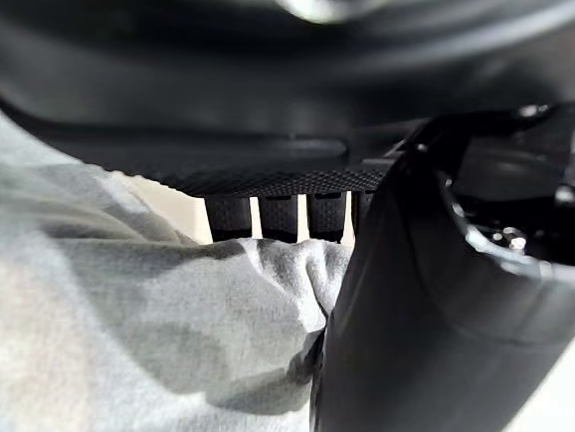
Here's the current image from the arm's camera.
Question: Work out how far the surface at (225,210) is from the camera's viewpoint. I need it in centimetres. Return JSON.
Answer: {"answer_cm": 10.9}

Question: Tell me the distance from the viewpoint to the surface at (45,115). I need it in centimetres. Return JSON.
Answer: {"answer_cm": 6.1}

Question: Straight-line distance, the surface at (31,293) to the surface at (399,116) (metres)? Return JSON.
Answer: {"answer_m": 0.119}

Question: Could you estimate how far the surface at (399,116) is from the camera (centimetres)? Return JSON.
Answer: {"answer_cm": 5.5}

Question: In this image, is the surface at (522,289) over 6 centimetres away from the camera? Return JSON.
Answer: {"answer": false}

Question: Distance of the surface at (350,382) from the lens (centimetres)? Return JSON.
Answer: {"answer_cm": 6.9}

